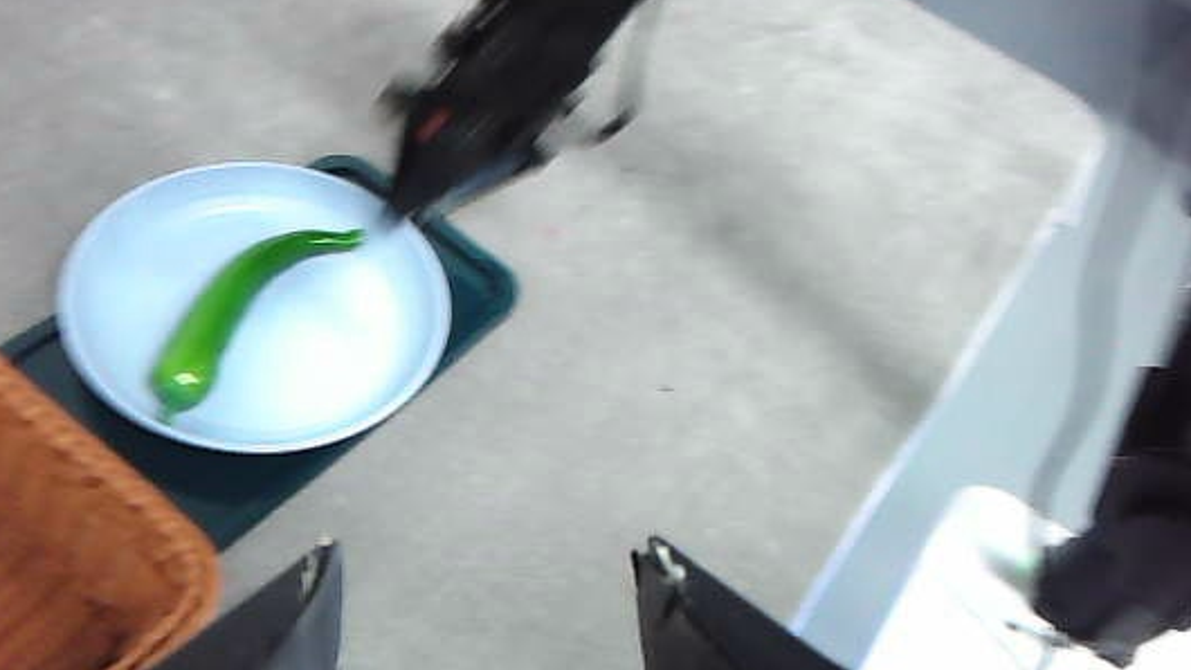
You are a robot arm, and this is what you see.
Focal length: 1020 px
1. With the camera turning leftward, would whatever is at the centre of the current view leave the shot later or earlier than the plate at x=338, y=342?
earlier
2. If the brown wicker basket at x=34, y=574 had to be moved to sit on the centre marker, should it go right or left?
right
